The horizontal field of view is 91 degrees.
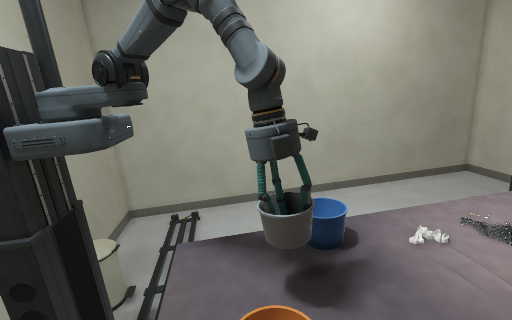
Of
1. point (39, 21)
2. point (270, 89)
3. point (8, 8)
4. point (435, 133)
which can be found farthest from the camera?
point (435, 133)

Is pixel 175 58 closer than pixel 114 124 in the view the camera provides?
No

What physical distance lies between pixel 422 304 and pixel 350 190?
2550mm

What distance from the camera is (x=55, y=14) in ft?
5.86

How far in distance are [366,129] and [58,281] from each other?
2910mm

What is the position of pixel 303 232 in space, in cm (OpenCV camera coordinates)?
(9.0, 13.7, 47.7)

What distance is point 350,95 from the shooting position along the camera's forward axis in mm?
2748

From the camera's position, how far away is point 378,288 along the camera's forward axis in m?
0.53

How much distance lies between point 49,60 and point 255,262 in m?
0.86

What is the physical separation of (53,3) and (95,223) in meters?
1.62

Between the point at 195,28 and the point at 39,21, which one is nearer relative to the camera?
the point at 39,21

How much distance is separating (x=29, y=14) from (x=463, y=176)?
3.96m

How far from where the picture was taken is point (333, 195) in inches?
110.99

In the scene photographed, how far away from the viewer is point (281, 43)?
2509 mm

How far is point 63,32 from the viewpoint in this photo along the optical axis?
1858 millimetres

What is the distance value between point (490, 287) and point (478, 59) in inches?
135.92

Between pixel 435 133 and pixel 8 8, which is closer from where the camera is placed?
pixel 8 8

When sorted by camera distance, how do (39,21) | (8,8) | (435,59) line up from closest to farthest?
(39,21)
(8,8)
(435,59)

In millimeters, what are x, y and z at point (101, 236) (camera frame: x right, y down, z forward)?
(-1255, 621, 2046)

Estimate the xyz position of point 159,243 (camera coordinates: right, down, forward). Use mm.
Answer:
(-828, 717, 2162)

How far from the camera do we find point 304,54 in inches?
101.14

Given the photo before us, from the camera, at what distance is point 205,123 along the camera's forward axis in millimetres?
2579

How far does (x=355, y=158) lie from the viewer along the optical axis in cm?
293.9
